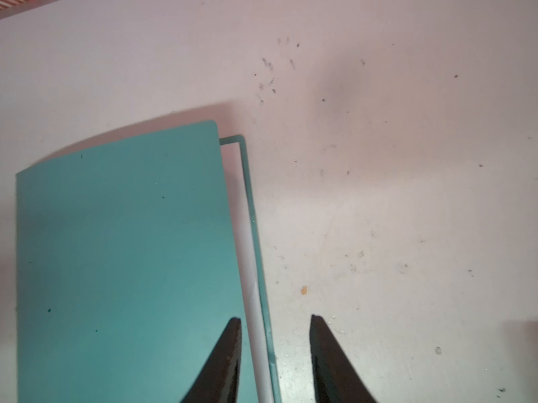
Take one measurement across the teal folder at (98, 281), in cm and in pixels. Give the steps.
Real span: about 24.1 cm
Endpoints: (17, 293), (236, 261)
Span in the image = sqrt((236 - 17)^2 + (293 - 261)^2) = 221 px
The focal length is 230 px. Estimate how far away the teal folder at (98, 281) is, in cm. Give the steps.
Depth = focal length * real span / span in the image = 230 * 24.1 / 221 = 25.1 cm
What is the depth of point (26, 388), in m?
0.23
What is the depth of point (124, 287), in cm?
23.3
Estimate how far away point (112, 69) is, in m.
0.27
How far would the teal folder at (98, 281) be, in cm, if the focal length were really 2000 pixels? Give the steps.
Depth = focal length * real span / span in the image = 2000 * 24.1 / 221 = 218.1 cm
